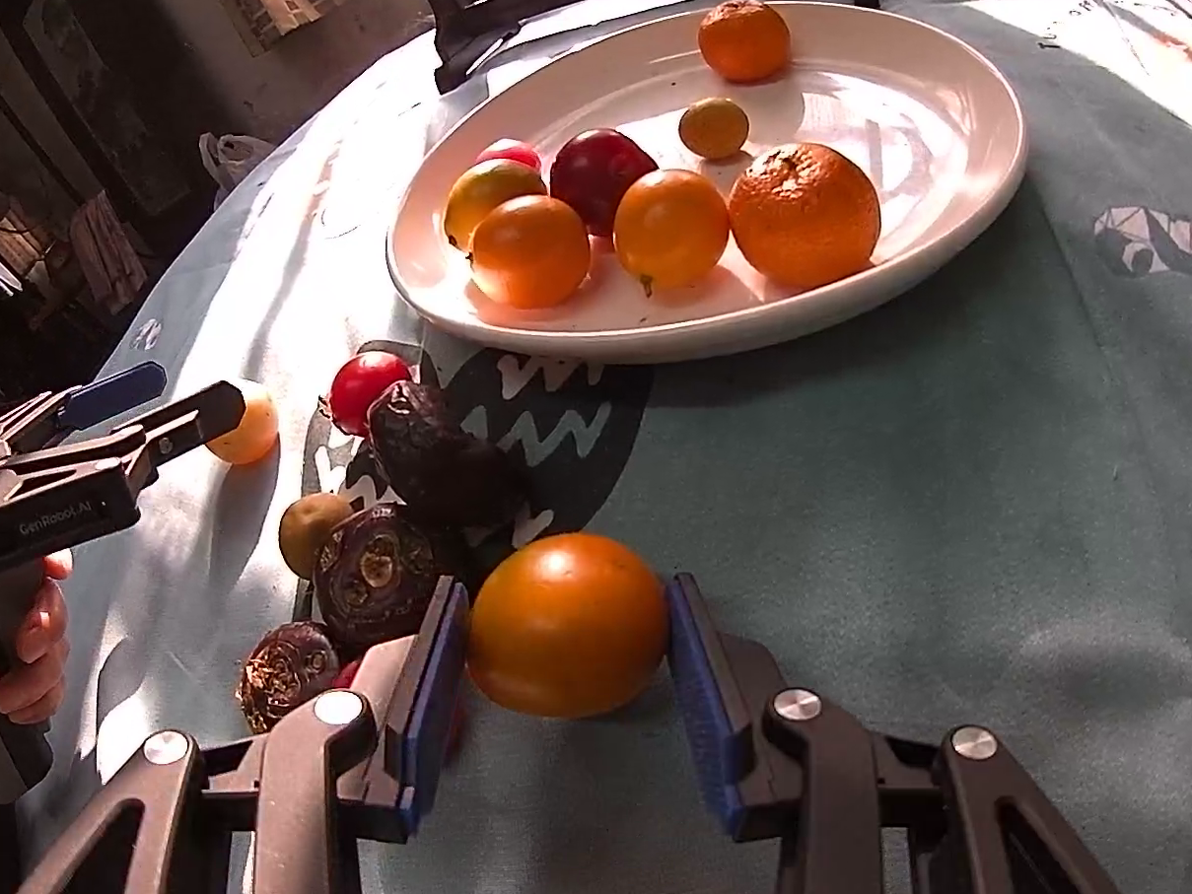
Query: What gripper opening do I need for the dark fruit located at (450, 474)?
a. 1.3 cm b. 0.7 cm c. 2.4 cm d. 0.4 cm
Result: c
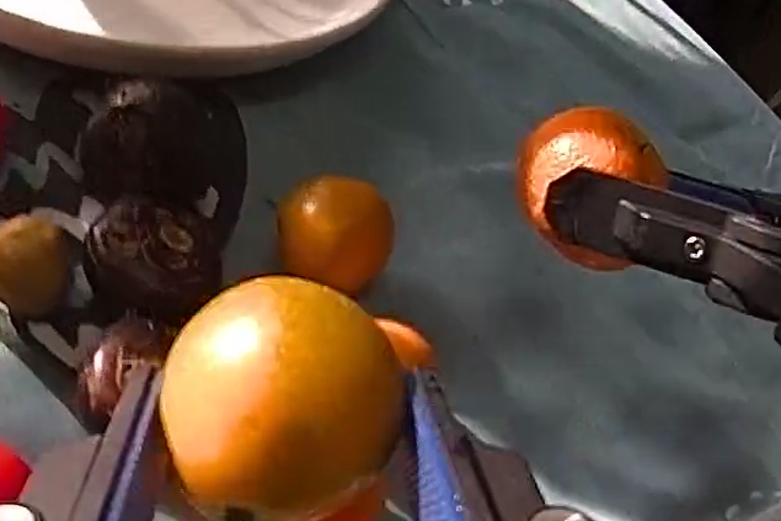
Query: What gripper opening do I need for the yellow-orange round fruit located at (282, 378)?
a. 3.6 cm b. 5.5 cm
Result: a
